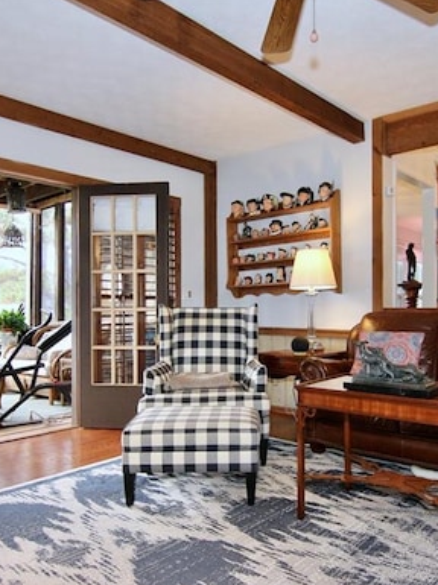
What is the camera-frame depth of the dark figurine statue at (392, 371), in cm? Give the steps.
Edge pixels: (353, 377), (430, 380)
True size across the line of sight ~ 34.9 cm
Apparent size = sqrt((430 - 353)**2 + (380 - 377)**2) = 77 px
Focal length ~ 510 px
Depth = focal length * true size / apparent size = 510 * 34.9 / 77 = 231.2 cm
